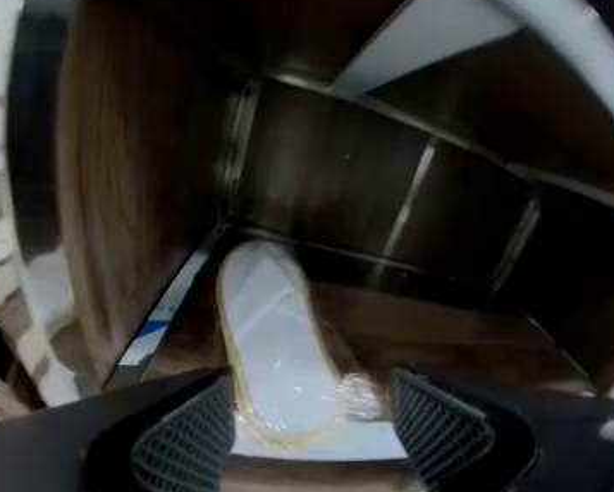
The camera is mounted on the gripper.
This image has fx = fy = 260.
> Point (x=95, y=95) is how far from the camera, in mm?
Approximately 98 mm.
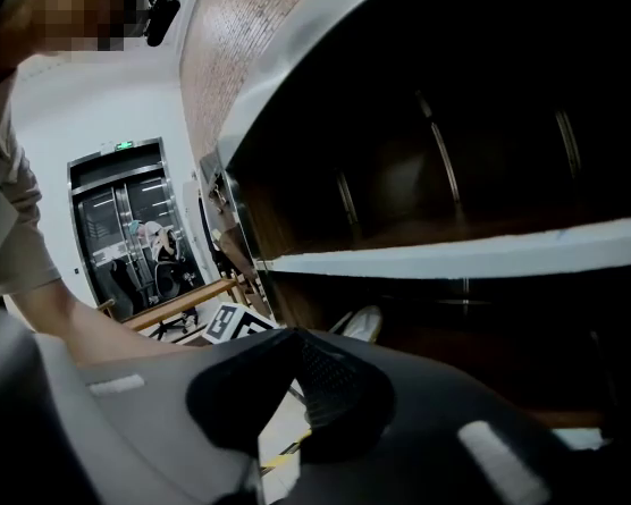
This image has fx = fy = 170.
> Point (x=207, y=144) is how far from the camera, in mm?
Approximately 1787 mm.
